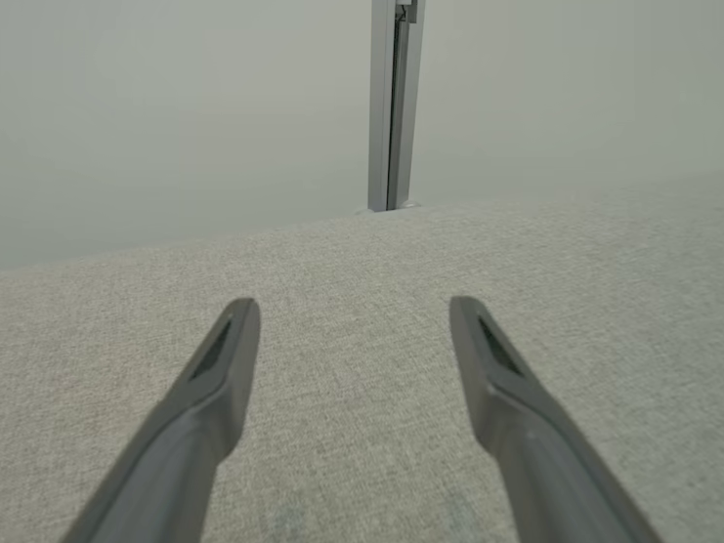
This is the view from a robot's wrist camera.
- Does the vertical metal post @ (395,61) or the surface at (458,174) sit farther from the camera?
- the surface at (458,174)
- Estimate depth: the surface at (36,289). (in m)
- 0.259 metres
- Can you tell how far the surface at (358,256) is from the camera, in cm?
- 27.6 centimetres
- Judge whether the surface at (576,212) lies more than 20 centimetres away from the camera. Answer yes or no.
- yes
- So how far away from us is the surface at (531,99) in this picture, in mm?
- 629 millimetres
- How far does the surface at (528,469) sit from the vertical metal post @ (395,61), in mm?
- 565 millimetres
